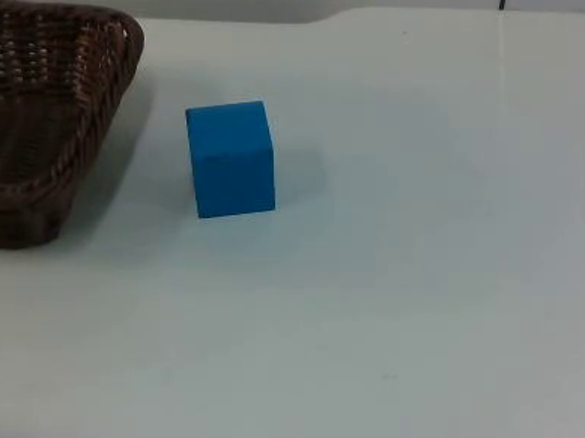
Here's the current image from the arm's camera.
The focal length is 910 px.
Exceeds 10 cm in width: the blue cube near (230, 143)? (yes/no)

No

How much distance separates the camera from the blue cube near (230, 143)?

55.1 cm

